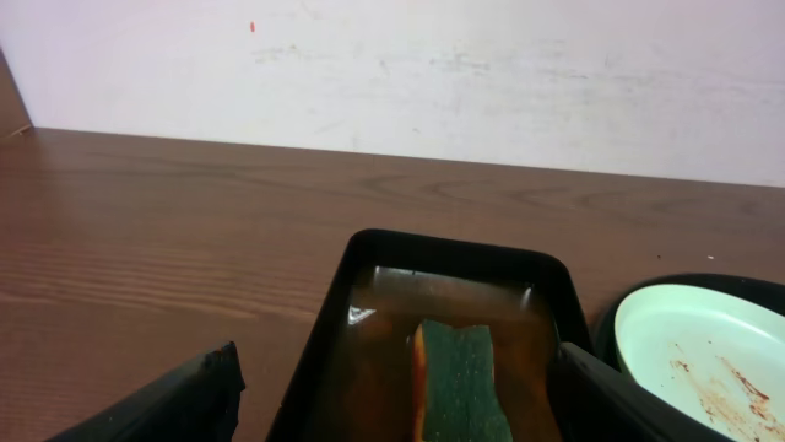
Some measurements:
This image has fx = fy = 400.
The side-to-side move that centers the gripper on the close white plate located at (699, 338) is 248 millimetres to the right.
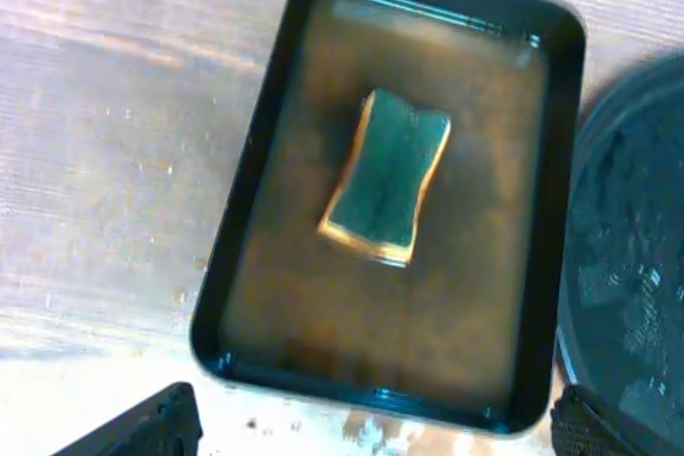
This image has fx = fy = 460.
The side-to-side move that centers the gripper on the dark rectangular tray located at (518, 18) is 96 millimetres to the right.
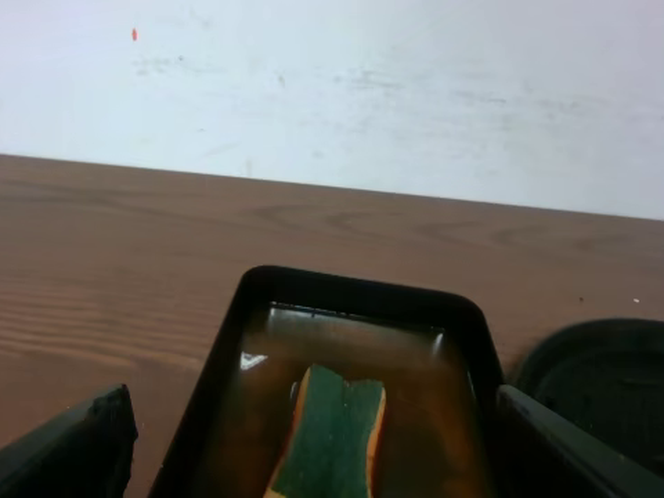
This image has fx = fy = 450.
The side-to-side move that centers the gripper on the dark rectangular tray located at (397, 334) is 70 millimetres to the right.
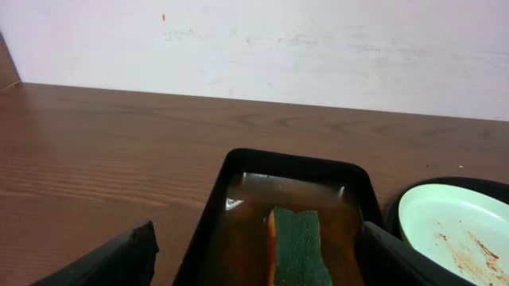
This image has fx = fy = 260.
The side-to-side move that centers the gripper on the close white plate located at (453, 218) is 248 millimetres to the right.
